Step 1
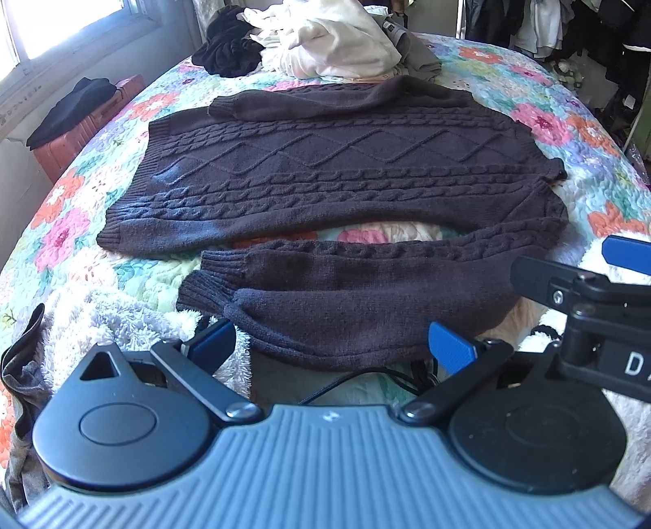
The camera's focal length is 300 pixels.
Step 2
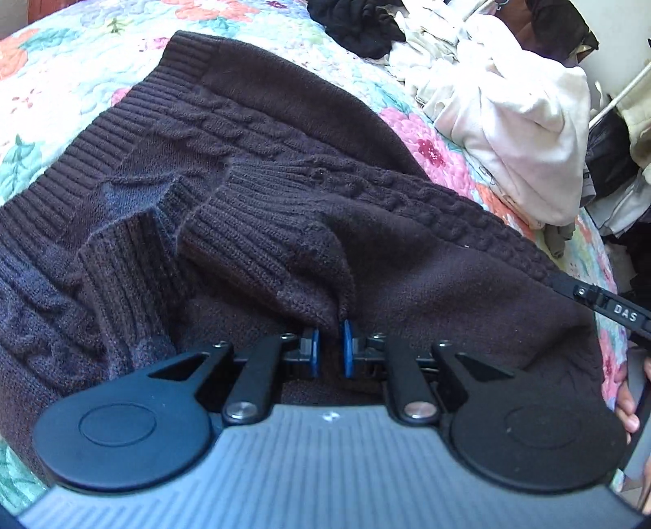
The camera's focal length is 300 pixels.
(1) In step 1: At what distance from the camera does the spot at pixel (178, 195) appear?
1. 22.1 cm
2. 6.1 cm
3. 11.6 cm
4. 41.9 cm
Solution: 4
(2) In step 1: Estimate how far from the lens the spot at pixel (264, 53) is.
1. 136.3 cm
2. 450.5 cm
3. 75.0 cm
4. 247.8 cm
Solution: 3
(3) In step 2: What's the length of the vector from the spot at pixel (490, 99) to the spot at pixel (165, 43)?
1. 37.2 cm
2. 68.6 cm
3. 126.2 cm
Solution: 1
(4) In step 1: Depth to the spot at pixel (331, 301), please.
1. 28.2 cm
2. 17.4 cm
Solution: 1
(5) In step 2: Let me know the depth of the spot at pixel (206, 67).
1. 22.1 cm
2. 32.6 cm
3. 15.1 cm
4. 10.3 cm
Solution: 1
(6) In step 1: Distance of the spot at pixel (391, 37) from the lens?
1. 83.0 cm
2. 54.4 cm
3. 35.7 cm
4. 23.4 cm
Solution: 2
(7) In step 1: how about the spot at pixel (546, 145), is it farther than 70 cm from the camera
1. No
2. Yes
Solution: 1
